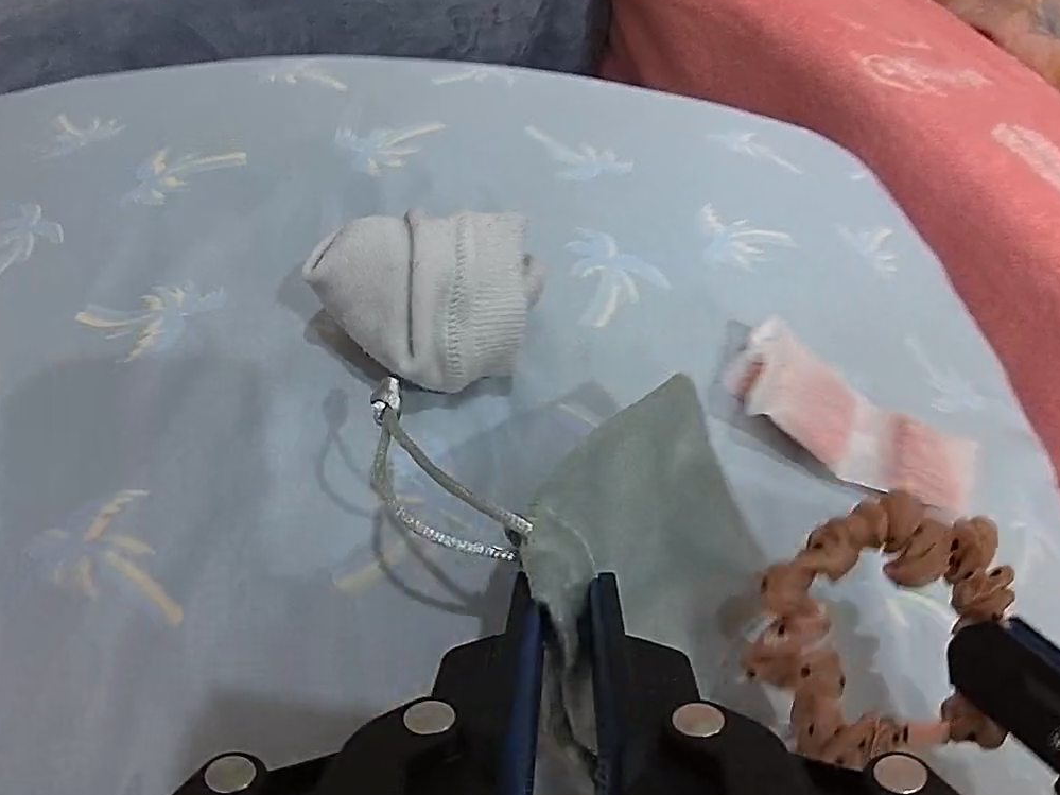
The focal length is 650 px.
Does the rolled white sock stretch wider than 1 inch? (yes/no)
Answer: yes
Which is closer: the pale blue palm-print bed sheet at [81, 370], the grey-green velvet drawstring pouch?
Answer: the grey-green velvet drawstring pouch
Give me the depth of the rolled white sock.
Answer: That's 6.9 inches.
